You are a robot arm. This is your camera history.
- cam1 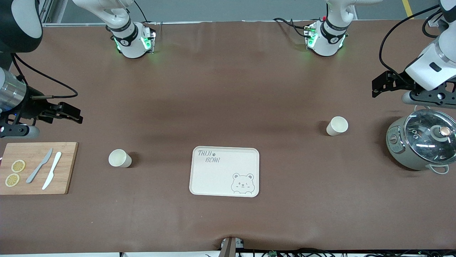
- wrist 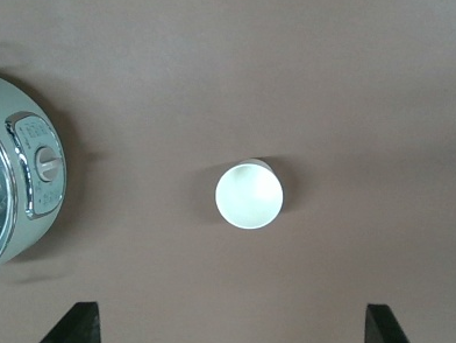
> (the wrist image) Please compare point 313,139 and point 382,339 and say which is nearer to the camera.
Point 382,339
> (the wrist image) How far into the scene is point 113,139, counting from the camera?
60.5 centimeters
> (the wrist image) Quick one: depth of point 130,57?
57.9 centimeters
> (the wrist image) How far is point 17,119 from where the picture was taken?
51.4 centimeters
